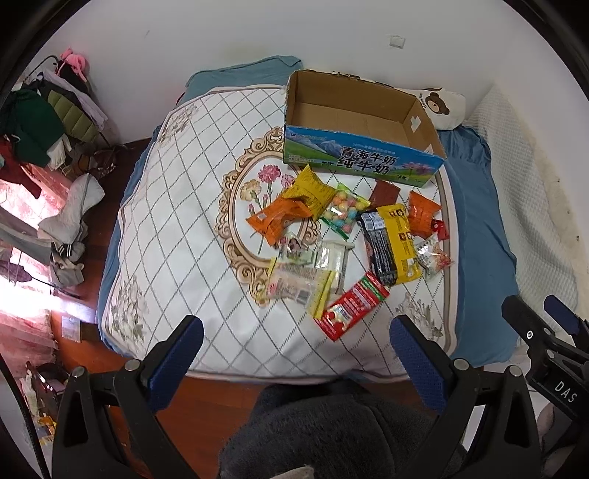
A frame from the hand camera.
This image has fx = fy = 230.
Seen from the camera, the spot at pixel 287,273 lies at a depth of 15.6 inches.
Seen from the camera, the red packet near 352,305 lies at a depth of 14.9 inches.
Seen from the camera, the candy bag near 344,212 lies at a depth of 16.7 inches.
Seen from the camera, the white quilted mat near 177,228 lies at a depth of 16.0 inches.
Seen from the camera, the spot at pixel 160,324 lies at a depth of 14.4 inches.
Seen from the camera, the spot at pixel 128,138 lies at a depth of 46.4 inches.
